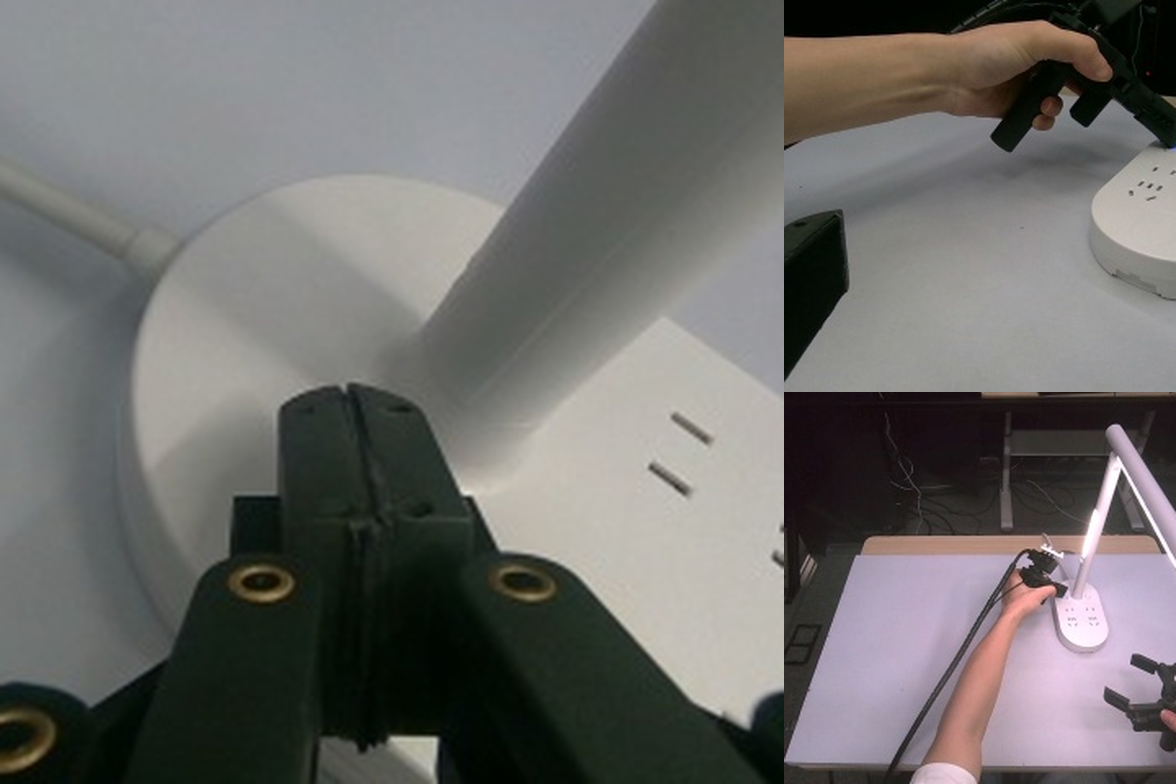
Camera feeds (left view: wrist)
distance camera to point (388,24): 227 mm
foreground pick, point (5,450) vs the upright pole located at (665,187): the upright pole located at (665,187)
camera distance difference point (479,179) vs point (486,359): 112 mm
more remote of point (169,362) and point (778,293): point (778,293)
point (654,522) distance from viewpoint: 133 mm
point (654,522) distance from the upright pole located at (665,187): 69 mm
